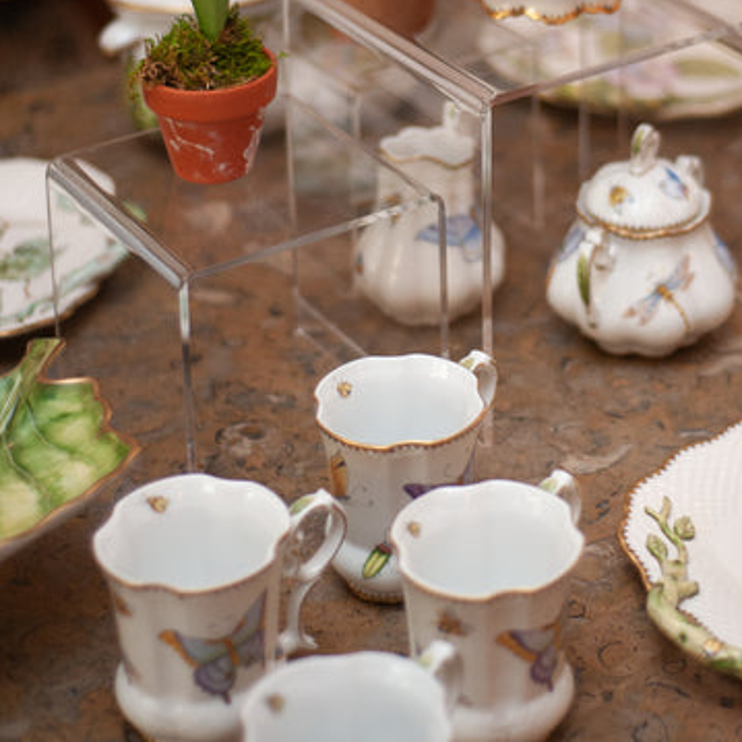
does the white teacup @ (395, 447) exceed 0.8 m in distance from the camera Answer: Yes
